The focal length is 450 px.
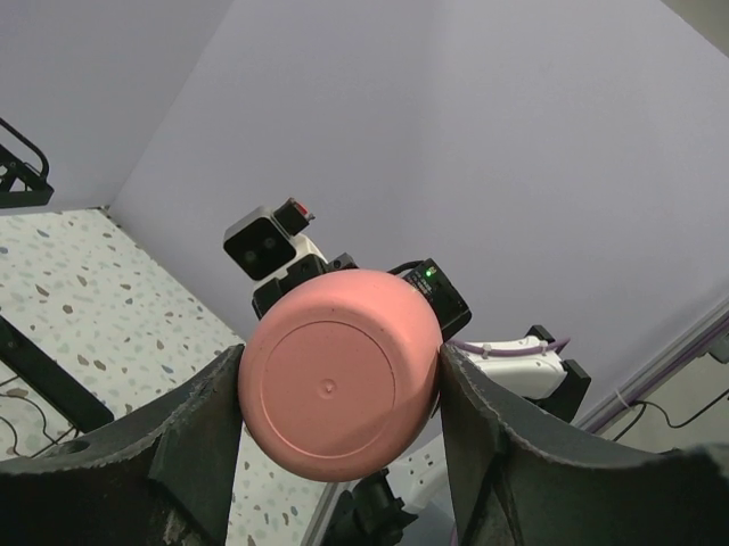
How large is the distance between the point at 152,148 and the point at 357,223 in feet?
1.56

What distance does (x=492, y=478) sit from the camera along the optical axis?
0.09 m

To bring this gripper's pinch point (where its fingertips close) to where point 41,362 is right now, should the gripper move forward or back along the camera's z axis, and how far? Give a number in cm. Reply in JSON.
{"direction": "forward", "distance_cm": 36.2}

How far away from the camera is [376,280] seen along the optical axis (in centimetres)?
13.5

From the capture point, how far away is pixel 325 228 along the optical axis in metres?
0.88

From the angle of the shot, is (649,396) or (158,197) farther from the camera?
(158,197)

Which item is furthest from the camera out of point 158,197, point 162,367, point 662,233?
point 158,197

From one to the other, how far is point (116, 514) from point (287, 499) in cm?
69.2

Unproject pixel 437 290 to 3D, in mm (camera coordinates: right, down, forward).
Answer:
(54, 11, 363)

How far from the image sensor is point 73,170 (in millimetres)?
805

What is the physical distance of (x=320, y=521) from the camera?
686mm

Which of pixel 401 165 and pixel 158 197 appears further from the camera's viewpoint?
pixel 158 197

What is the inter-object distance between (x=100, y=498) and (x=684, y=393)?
1058mm

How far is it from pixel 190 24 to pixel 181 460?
2.987ft

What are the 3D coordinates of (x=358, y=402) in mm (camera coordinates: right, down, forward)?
(-4, 34, 120)

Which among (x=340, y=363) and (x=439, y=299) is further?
(x=439, y=299)

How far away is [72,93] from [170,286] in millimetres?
371

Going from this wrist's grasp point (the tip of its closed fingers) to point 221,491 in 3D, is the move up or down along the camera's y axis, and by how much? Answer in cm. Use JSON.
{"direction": "down", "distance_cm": 3.1}

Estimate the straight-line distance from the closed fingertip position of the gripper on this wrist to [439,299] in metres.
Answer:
0.22

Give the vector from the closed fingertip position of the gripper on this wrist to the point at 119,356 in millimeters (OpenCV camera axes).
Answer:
(-377, 98, 522)

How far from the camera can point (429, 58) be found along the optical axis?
786mm

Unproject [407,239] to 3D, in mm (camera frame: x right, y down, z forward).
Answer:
(68, -72, 857)

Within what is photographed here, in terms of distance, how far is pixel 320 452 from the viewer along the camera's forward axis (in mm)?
121

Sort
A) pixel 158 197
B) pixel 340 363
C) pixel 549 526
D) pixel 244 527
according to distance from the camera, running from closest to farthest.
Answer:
pixel 549 526
pixel 340 363
pixel 244 527
pixel 158 197

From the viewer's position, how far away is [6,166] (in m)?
0.45

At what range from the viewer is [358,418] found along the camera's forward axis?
4.74 inches

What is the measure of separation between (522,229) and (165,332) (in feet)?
2.18
